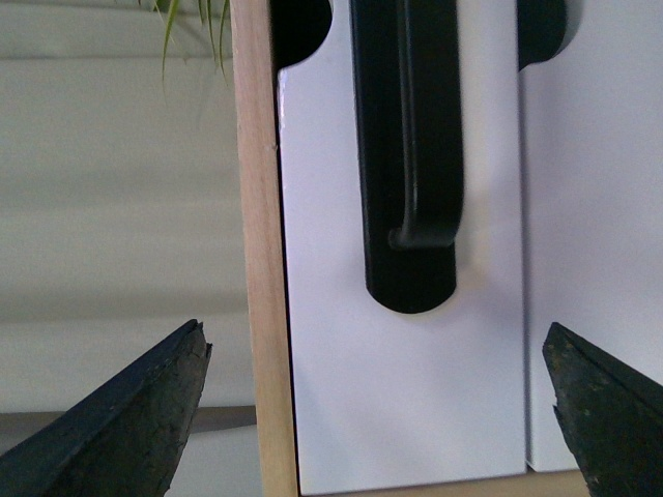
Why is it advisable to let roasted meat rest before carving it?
Resting allows the meat to retain more of its juices when it is cut.
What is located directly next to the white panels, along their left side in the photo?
A light wooden edge
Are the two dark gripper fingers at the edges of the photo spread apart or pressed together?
The gripper fingers are spread apart.
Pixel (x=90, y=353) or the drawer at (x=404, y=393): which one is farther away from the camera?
Pixel (x=90, y=353).
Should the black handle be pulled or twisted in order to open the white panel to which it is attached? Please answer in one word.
Pulled
